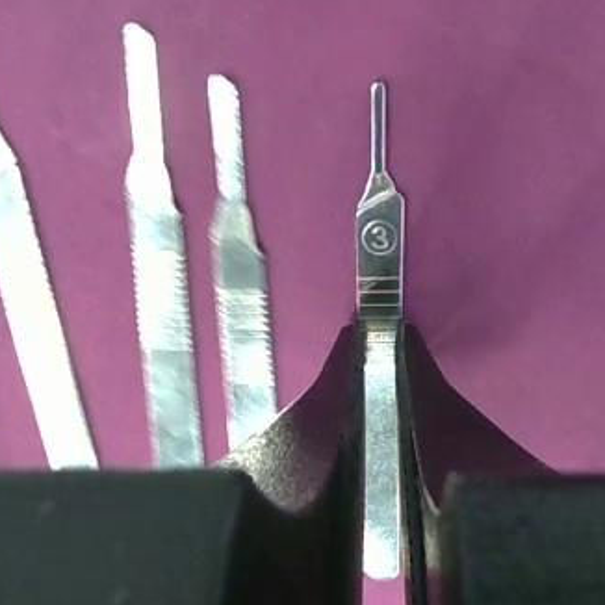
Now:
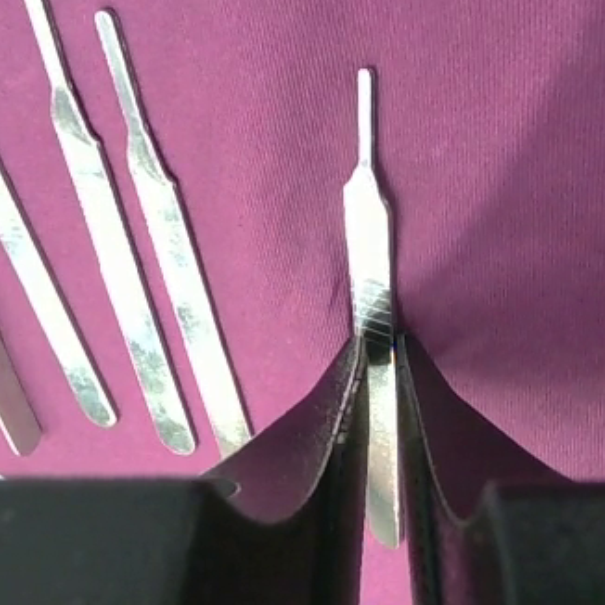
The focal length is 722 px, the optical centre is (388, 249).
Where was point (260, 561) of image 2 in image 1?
on the gripper
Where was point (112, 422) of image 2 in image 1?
hidden
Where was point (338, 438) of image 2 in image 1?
on the gripper
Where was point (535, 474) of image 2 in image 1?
on the gripper
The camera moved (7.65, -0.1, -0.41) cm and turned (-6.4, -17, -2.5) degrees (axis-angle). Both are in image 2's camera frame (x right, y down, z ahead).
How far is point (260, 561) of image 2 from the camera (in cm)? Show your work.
In image 1: it moves with the camera, so can't triangulate
Depth ≈ 4.7 cm
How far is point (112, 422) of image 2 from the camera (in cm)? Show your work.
In image 1: hidden, so can't triangulate
Depth ≈ 20.6 cm
